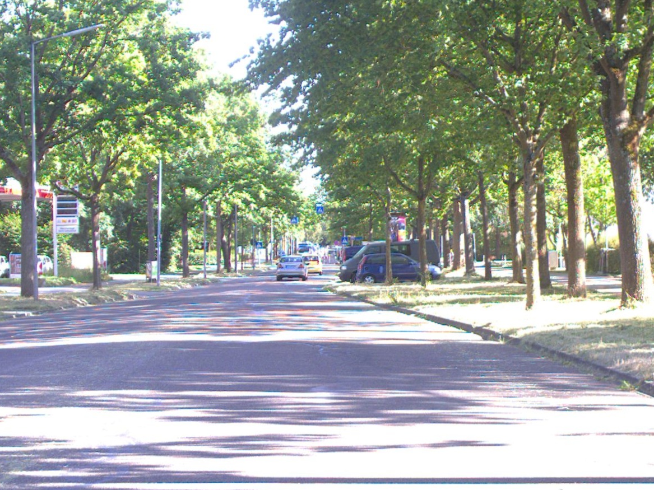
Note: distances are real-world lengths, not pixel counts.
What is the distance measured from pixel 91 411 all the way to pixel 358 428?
3.02 metres

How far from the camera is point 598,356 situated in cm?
2595

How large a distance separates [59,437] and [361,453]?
8.94 ft

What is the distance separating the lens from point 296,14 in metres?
42.7

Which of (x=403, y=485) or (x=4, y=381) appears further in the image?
(x=4, y=381)

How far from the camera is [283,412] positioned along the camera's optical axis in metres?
17.8

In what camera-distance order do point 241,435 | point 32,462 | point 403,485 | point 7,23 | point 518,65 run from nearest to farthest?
point 403,485, point 32,462, point 241,435, point 518,65, point 7,23

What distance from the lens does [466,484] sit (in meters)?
12.5

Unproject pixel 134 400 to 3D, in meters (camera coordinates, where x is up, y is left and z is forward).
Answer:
(-1.55, 1.95, 19.40)

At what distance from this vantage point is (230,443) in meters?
15.1

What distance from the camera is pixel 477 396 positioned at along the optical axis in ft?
65.3

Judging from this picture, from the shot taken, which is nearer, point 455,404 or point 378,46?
point 455,404

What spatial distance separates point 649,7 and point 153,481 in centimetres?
2845

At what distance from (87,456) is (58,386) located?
23.0 feet

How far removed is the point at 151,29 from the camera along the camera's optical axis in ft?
226

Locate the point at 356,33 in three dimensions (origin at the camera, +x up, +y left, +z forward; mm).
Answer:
(4698, -670, 42976)

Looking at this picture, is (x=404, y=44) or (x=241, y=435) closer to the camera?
(x=241, y=435)

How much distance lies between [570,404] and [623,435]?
3.33 m

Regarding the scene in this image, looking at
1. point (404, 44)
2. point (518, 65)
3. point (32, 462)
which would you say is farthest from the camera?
point (518, 65)

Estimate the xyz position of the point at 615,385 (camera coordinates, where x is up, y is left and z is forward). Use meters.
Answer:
(-1.57, -3.23, 21.42)

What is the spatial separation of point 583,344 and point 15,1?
138 feet

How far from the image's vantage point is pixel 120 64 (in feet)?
230

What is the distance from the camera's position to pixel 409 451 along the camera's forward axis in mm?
14440
